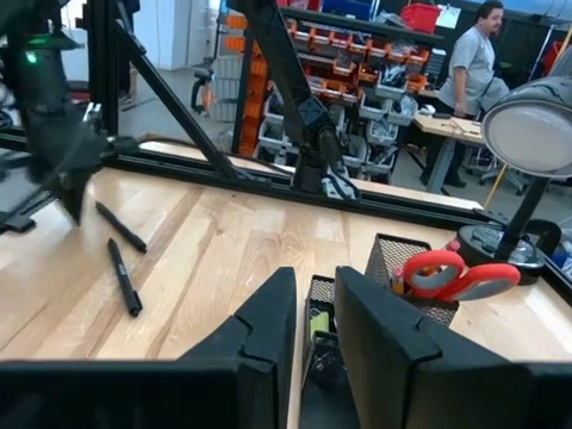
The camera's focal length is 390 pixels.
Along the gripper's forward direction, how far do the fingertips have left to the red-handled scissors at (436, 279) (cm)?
13.4 cm

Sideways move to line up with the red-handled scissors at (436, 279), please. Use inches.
3.9 in right

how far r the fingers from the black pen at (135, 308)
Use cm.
29.6 cm

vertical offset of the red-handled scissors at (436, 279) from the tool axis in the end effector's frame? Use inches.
3.0 in down

